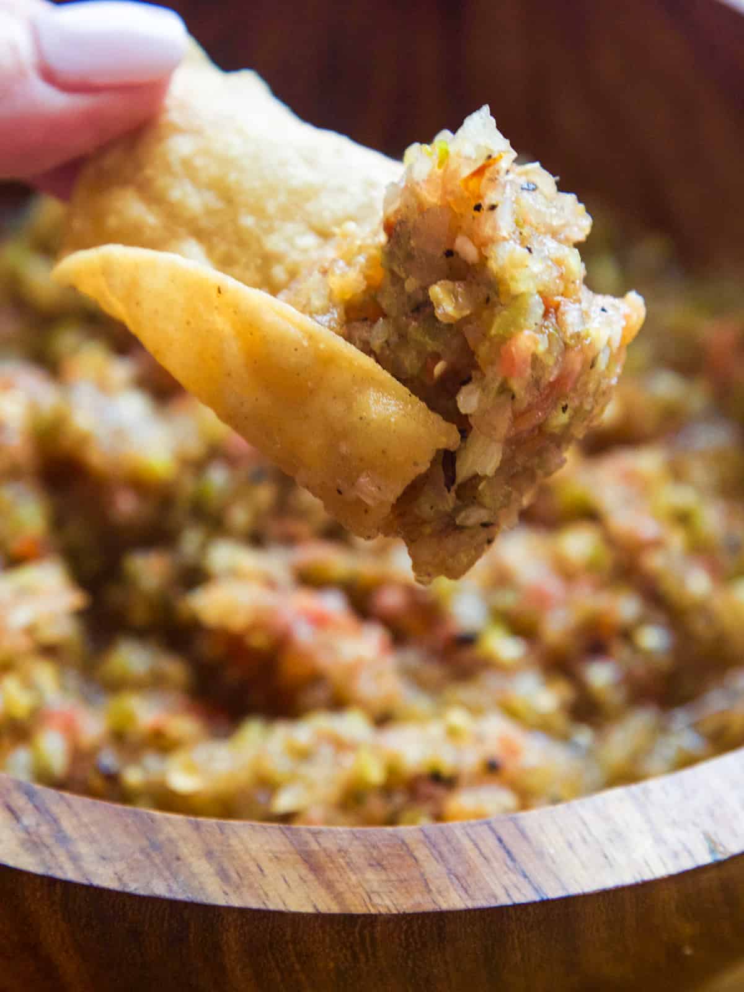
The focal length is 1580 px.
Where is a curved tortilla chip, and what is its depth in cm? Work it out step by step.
Position in the image: (272, 376)
Endpoints: (84, 251), (415, 477)
Span in the image = sqrt((415 - 84)^2 + (477 - 251)^2) = 401 px
Physical span ≈ 3.9 cm
Distance from the camera = focal length * physical span / span in the image = 1580 * 3.9 / 401 = 15.4 cm
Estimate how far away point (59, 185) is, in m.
0.205
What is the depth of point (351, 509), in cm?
15.5
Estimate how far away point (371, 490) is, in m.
0.153
